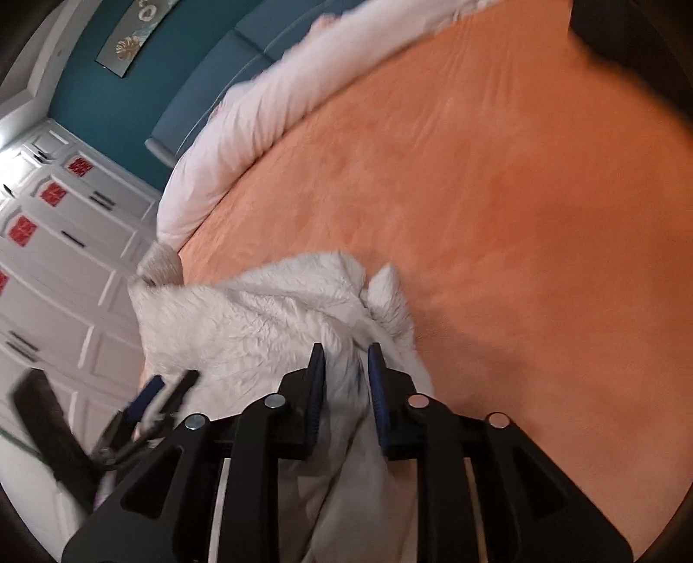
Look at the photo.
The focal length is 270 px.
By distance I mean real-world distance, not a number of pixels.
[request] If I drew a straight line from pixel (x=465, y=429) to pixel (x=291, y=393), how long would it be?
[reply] 2.4 inches.
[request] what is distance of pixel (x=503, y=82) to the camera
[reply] 8.5 inches.
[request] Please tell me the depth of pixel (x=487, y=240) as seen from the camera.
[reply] 6.4 inches.
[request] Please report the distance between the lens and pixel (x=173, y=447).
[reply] 2.2 inches.
